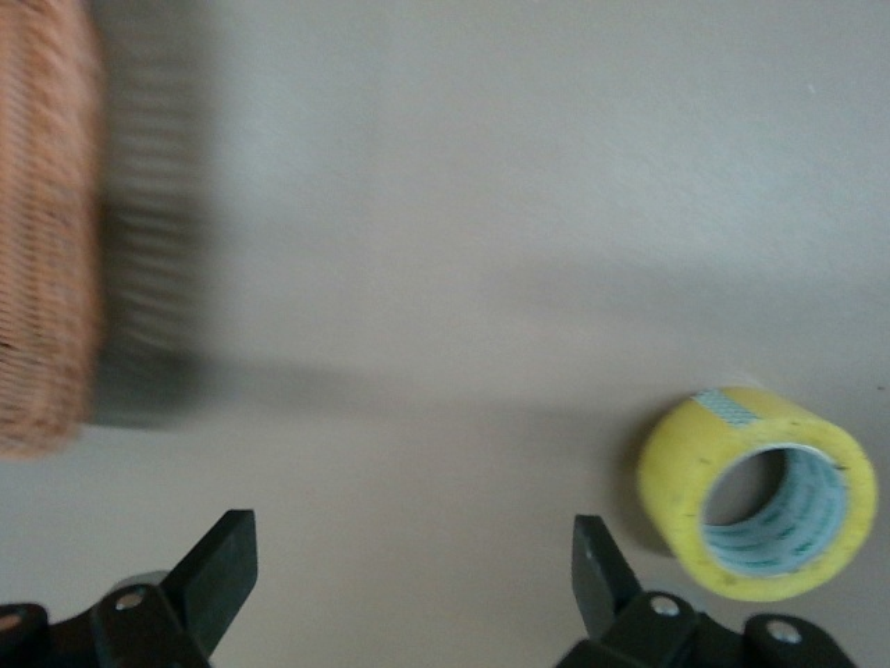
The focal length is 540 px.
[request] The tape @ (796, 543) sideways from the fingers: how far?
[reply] Right: 211mm.
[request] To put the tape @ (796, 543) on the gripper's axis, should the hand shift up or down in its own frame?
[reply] Down.
